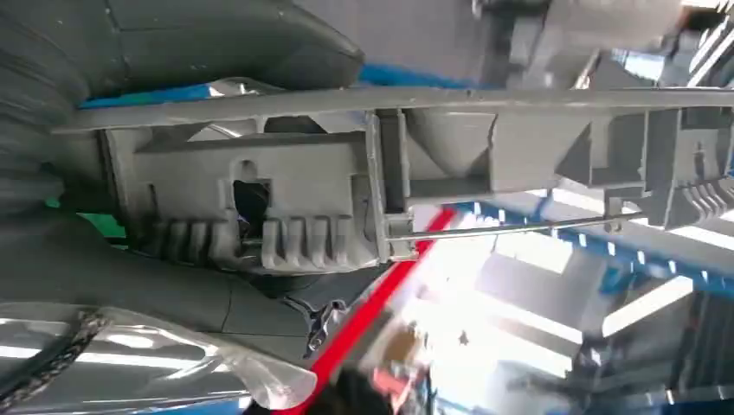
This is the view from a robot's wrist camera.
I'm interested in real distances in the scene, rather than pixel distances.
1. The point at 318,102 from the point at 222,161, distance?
26 mm
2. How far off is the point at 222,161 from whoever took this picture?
83 mm
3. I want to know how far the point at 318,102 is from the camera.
75 mm
